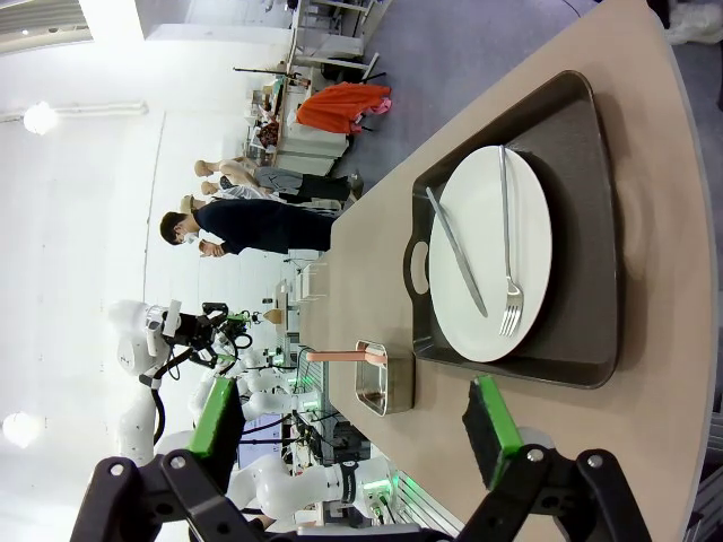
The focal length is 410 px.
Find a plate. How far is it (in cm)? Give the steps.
Position in the image: (496, 243)
Endpoints: (484, 362), (496, 146)
Apparent size = √((496 − 484)² + (362 − 146)²) = 216 px
True size ≈ 25.5 cm
Distance = focal length × true size ÷ apparent size = 410 × 25.5 ÷ 216 = 48.4 cm
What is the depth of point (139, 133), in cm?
406.8
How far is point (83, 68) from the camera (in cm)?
336.9
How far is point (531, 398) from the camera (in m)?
0.41
